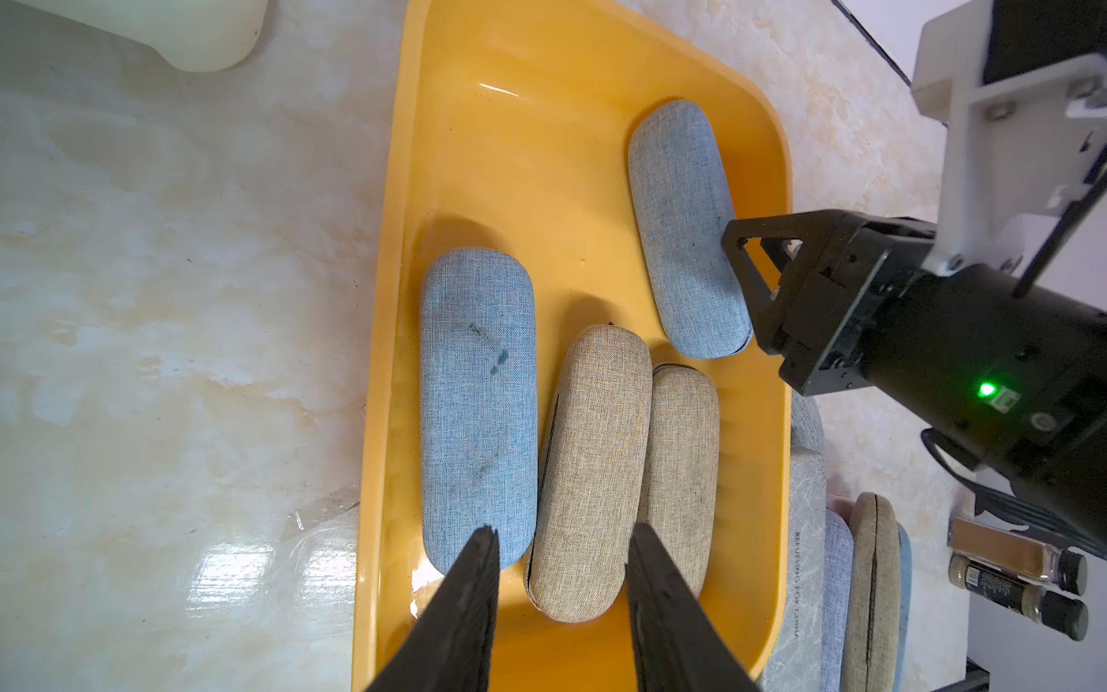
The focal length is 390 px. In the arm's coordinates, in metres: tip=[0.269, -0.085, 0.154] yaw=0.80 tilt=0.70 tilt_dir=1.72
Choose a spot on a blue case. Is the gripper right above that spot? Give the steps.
Blue case: at (478, 356)
Where the gripper would land: (458, 460)
Error right in the picture ≈ 0.009 m
Error up in the picture ≈ 0.047 m
Picture right, in the arm's axes = (cos(yaw), sin(yaw)) = (cos(0.80), sin(0.80)) = (0.697, 0.717)
Picture up, in the arm's axes = (-sin(yaw), cos(yaw)) = (-0.717, 0.697)
Move = error right × picture right + error up × picture up = 0.009 × (0.697, 0.717) + 0.047 × (-0.717, 0.697) = (-0.027, 0.039) m
Goal = tip + move = (0.269, -0.085) + (-0.027, 0.039) = (0.242, -0.046) m
Length of the move = √((-0.027)² + 0.039²) = 0.047 m
Lined up (within 0.02 m)? 0.047 ≥ 0.02, so no
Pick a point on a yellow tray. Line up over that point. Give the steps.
Yellow tray: at (528, 85)
Where the gripper would land: (458, 460)
Error right in the picture ≈ 0.045 m
Error up in the picture ≈ 0.202 m
Picture right, in the arm's axes = (cos(yaw), sin(yaw)) = (cos(0.80), sin(0.80)) = (0.697, 0.717)
Picture up, in the arm's axes = (-sin(yaw), cos(yaw)) = (-0.717, 0.697)
Move = error right × picture right + error up × picture up = 0.045 × (0.697, 0.717) + 0.202 × (-0.717, 0.697) = (-0.113, 0.173) m
Goal = tip + move = (0.269, -0.085) + (-0.113, 0.173) = (0.156, 0.088) m
Length of the move = √((-0.113)² + 0.173²) = 0.207 m
Lined up to begin with (within 0.02 m)? 0.207 ≥ 0.02, so no
